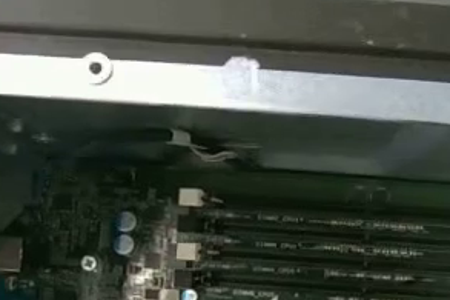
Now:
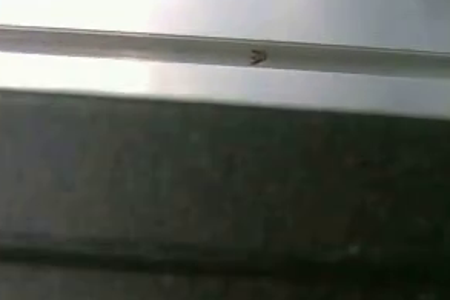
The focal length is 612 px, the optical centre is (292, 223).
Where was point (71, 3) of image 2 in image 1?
out of view
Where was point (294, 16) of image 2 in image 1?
out of view
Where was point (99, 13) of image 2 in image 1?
out of view
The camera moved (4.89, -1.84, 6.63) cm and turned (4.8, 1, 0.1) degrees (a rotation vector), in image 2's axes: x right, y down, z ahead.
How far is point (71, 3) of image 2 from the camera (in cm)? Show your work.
Same point in image 1: out of view, so can't triangulate
Estimated depth ~ 21.3 cm
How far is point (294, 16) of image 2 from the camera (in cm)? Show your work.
Same point in image 1: out of view, so can't triangulate
Estimated depth ~ 21.4 cm
